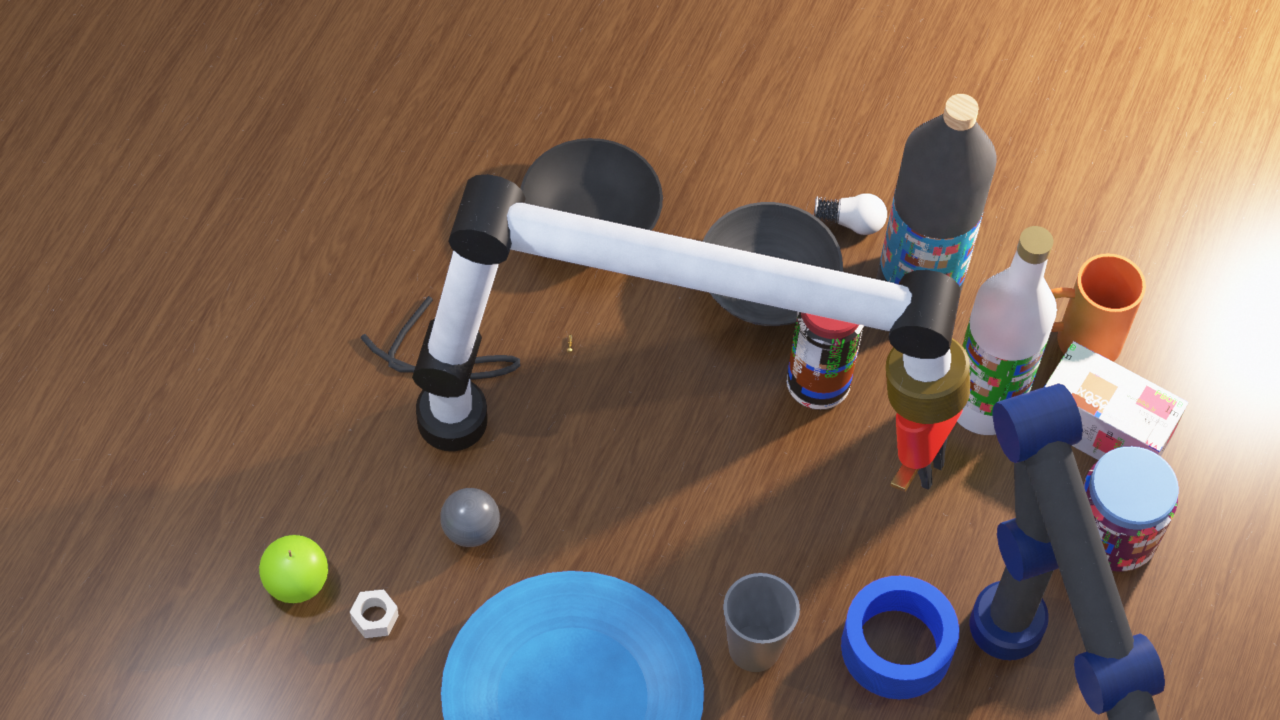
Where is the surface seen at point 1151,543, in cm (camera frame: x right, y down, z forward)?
(48.4, 17.4, 229.6)

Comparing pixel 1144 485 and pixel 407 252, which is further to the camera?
pixel 407 252

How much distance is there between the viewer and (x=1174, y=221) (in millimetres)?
2547

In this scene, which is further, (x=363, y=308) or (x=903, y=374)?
(x=363, y=308)

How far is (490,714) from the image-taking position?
2246mm

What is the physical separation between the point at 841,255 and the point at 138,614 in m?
0.780

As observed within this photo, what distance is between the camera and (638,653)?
2282mm

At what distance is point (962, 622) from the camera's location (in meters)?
2.313

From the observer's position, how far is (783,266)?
2061 mm

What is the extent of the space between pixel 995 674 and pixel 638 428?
42.4 centimetres

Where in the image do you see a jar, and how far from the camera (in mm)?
[1131, 504], 2264 mm

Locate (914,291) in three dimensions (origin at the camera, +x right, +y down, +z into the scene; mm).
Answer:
(234, -58, 2066)

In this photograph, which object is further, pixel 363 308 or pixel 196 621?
pixel 363 308

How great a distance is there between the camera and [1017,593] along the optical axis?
220.0cm

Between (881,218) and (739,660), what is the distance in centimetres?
51.1

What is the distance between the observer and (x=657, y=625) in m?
2.286

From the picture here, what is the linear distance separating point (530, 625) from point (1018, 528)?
476 mm

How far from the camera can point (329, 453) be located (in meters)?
2.384
